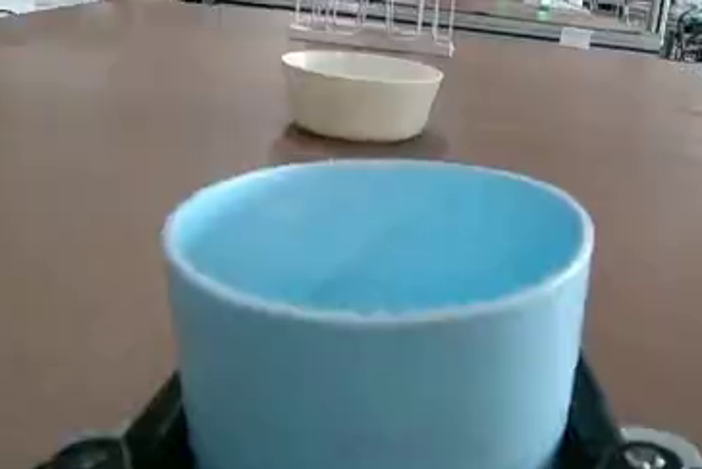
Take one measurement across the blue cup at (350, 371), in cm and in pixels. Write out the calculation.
True span ≈ 5.9 cm
Opposite edges: (180, 371), (573, 371)
Span in the image = 573 − 180 = 393 px
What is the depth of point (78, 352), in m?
0.227
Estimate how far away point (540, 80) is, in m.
0.910
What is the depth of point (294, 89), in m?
0.527
